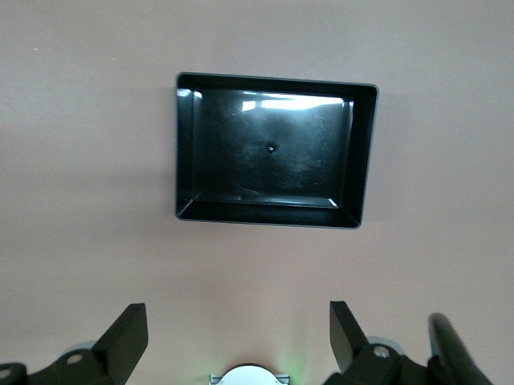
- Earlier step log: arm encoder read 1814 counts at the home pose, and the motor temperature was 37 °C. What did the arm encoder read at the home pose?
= 1814 counts
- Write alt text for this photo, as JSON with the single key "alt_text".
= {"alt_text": "An empty black rectangular tray on a plain pale surface, seen from above with dark gripper fingers at the bottom edge."}
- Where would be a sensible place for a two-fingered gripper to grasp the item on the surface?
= by one of its rims
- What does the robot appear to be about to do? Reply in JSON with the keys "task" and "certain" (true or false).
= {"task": "possibly picking up the tray or placing something in it", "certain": false}
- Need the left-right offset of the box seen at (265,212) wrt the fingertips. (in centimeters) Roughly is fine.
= right 3
